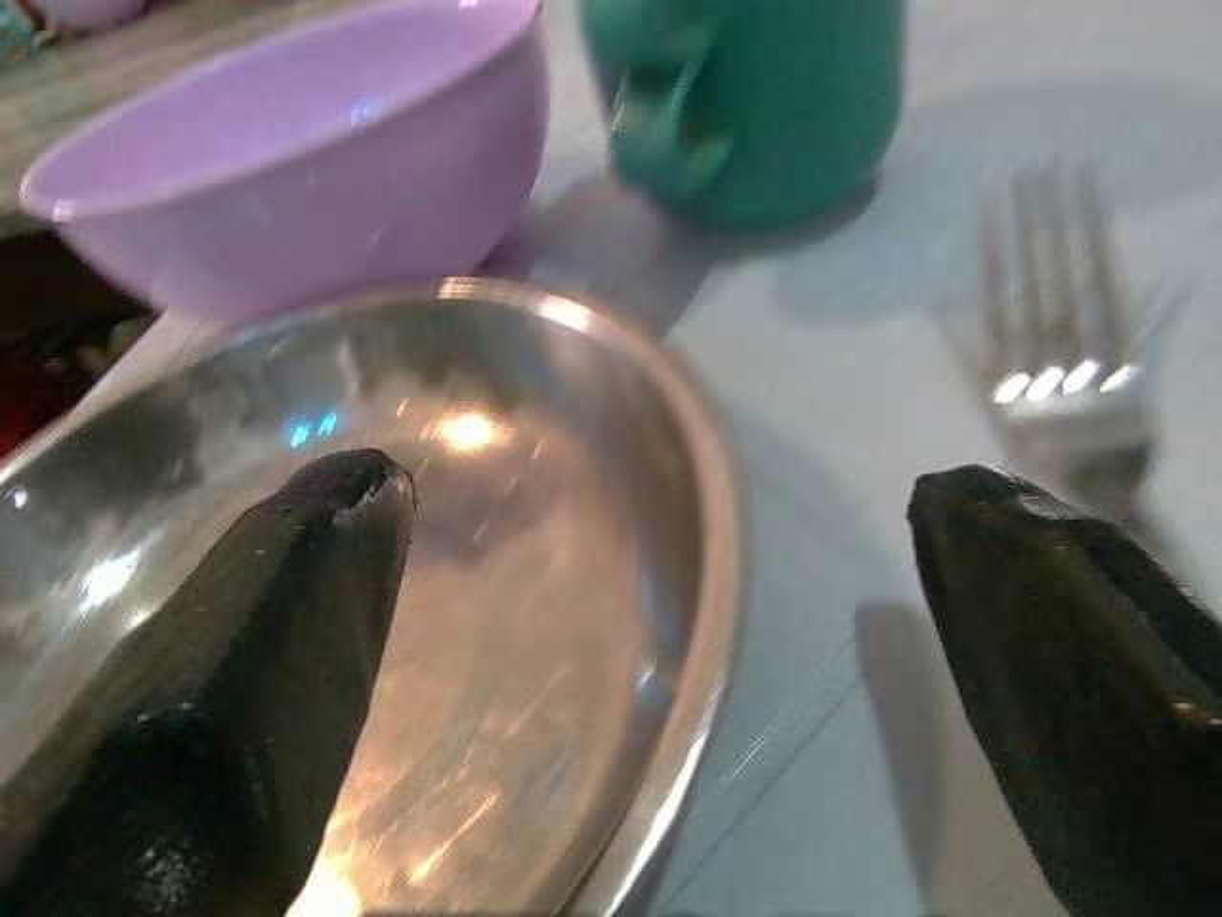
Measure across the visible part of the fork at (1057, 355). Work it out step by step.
Actual size ~ 2.6 cm
Edge pixels: (984, 374), (1130, 337)
Size in pixels = sqrt((1130 - 984)**2 + (374 - 337)**2) = 151 px
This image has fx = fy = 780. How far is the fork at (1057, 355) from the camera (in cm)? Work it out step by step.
Depth = focal length * actual size / size in pixels = 780 * 2.6 / 151 = 13.4 cm
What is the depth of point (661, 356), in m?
0.14
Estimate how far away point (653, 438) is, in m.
0.14
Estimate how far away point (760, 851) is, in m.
0.10
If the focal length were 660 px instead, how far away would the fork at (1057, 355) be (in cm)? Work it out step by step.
Depth = focal length * actual size / size in pixels = 660 * 2.6 / 151 = 11.4 cm
